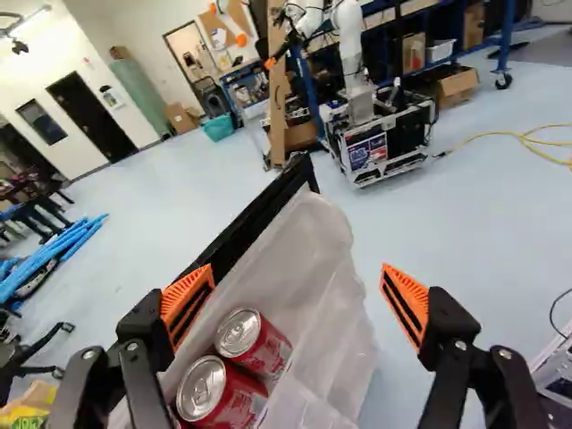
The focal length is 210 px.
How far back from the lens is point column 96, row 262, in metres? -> 2.071 m from the camera.
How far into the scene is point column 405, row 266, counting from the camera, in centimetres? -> Roughly 102.3 cm.
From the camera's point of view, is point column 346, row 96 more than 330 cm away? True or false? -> false
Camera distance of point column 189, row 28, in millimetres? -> 4821 mm from the camera.
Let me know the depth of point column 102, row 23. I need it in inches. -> Roughly 172.6 in.
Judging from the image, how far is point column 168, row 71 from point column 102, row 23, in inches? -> I'd say 57.3 in.
